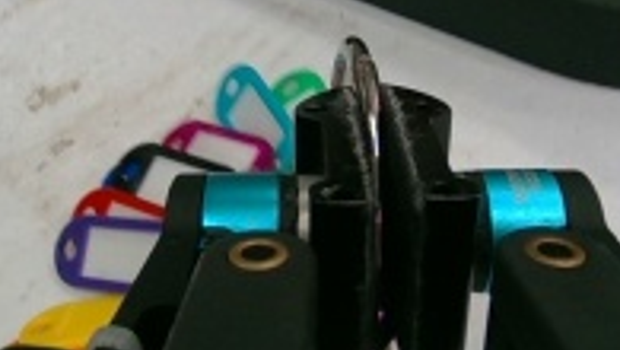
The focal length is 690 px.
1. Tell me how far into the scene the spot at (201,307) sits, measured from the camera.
Approx. 6.7 cm
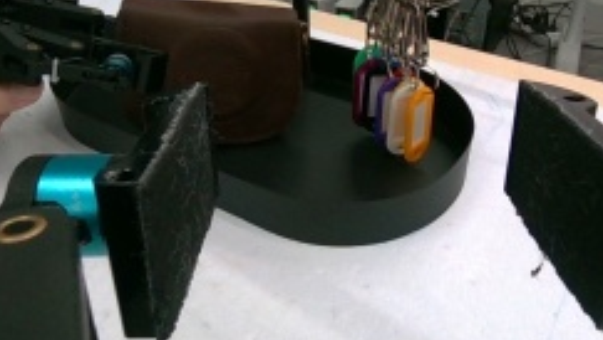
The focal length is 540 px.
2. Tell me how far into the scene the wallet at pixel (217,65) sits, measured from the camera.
Approx. 30.5 cm
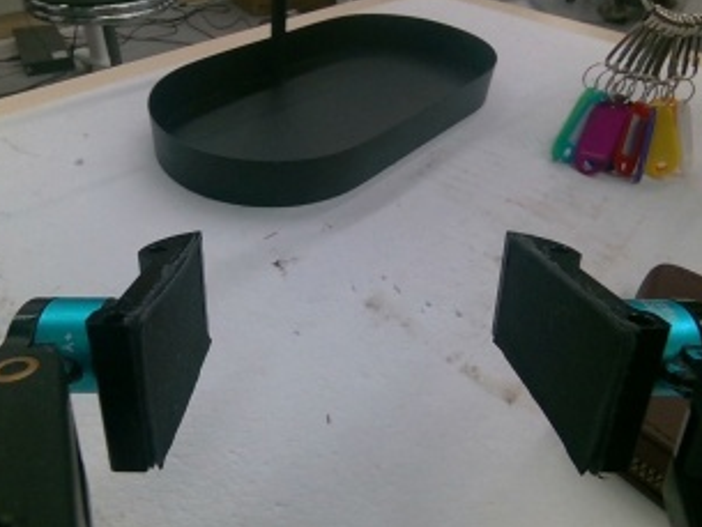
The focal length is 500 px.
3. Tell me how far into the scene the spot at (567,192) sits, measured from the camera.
Approx. 31.9 cm
